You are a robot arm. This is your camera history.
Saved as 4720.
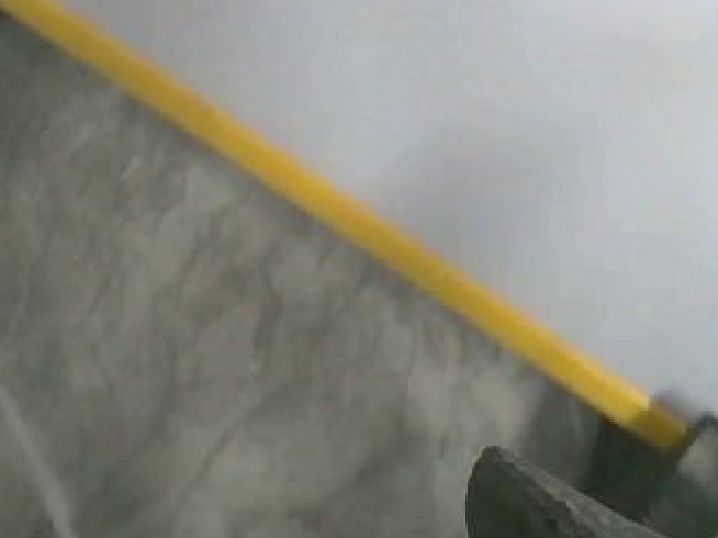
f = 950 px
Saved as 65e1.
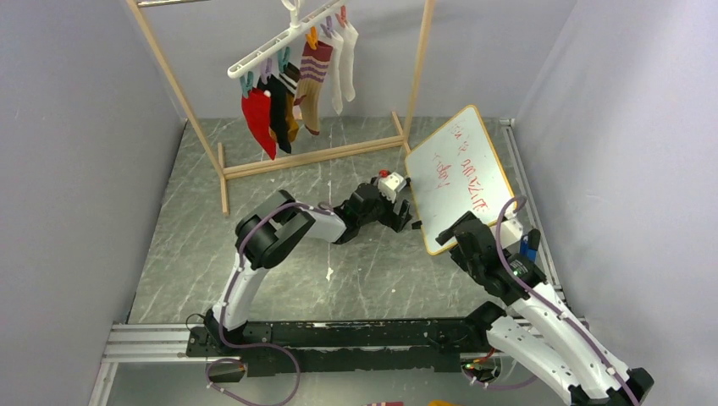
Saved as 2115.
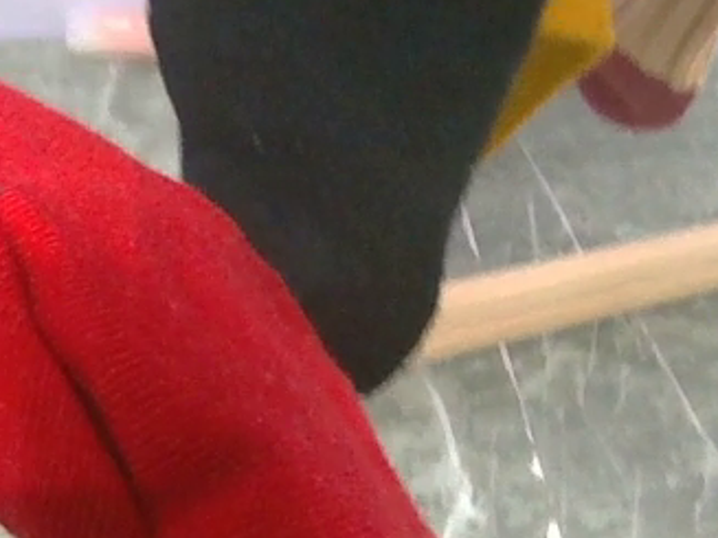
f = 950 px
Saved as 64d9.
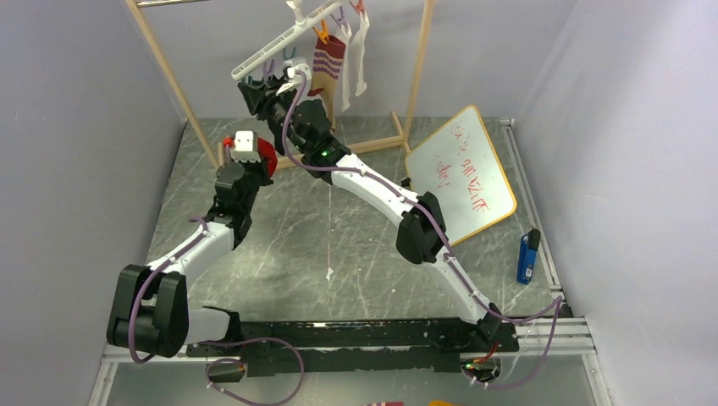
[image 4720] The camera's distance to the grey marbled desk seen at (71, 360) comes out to 6.3 inches.
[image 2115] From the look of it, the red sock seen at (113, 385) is 3.1 inches from the camera.
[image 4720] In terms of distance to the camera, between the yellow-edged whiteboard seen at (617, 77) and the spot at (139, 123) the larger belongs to the spot at (139, 123).
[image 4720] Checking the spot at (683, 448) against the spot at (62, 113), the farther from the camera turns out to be the spot at (62, 113).
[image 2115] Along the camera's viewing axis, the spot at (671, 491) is 15.4 inches out.
